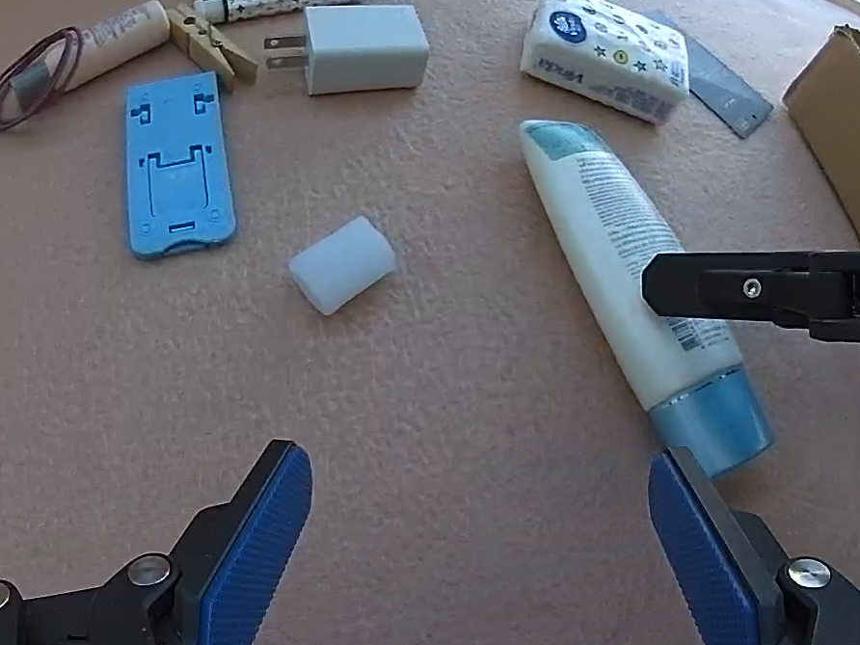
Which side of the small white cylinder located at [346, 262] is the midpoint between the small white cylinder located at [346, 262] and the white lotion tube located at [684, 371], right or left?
right
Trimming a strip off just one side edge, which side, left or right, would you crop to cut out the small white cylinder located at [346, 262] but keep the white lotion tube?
left
